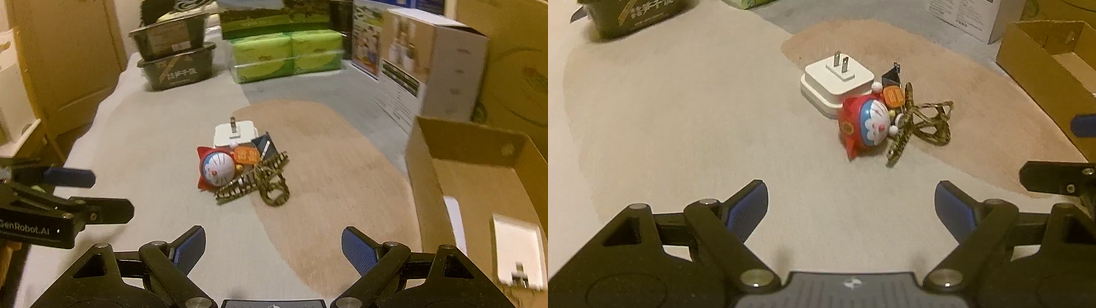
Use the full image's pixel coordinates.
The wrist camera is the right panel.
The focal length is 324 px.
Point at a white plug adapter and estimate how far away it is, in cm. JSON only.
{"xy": [837, 83], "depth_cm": 30.6}
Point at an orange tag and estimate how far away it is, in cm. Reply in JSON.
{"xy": [893, 97], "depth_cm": 29.1}
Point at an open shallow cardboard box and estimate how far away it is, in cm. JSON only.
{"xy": [1047, 58], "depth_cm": 32.6}
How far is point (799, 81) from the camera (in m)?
0.349
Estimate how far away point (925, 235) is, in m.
0.223
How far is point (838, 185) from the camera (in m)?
0.251
